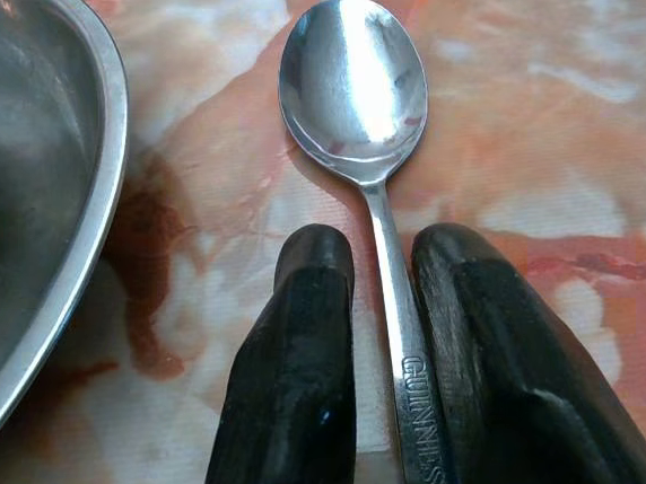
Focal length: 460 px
Query: Find the distance between the spoon at [369, 143] and the camera. Round it.
Result: 4 inches
Query: Along the viewing direction, how far away is the point at [9, 188]? Round it.
Result: 4 inches
Query: how far apart the point at [9, 188] and the spoon at [369, 143]
Round it.
Result: 4 inches
Query: How far is the point at [9, 117] to the point at [557, 161]? Round it.
Result: 6 inches
Query: what depth is the point at [557, 161] at
Round it.
Result: 5 inches
